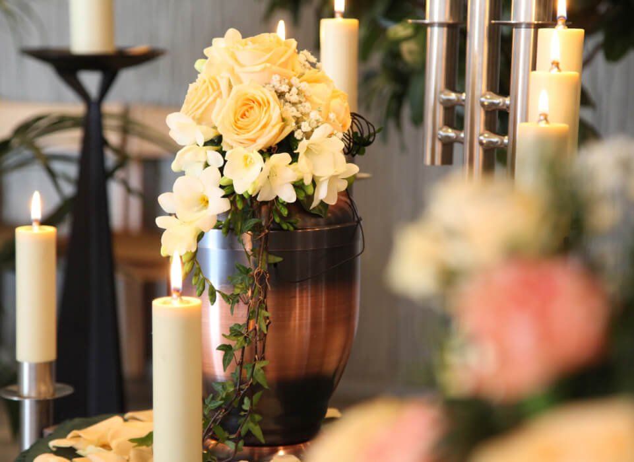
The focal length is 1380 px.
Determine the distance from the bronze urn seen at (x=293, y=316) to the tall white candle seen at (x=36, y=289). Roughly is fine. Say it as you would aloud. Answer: thirty-eight centimetres
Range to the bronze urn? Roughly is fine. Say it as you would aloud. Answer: one hundred forty-eight centimetres
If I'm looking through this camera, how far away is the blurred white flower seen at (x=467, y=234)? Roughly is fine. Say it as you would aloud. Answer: eighty-nine centimetres
